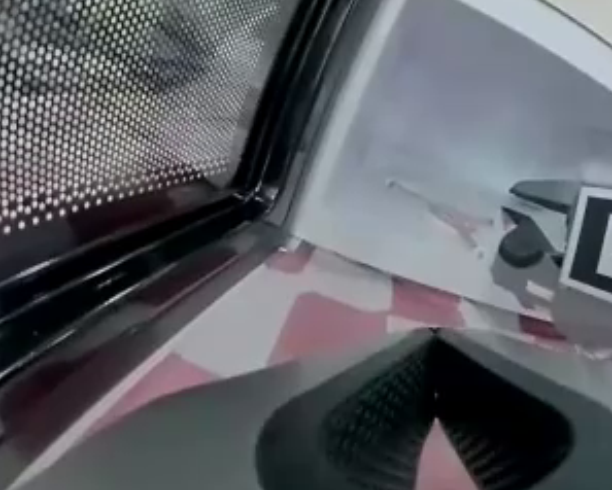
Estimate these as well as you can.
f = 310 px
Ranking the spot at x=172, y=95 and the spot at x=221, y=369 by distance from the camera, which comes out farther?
the spot at x=221, y=369

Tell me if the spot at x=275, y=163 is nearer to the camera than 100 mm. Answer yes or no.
no

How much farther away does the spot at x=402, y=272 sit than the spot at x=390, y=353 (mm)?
about 158 mm

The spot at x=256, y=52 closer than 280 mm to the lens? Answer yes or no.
yes

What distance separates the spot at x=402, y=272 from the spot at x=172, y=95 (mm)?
about 204 mm

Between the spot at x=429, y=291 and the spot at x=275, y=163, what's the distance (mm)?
about 172 mm

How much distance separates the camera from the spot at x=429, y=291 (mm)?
about 264 mm

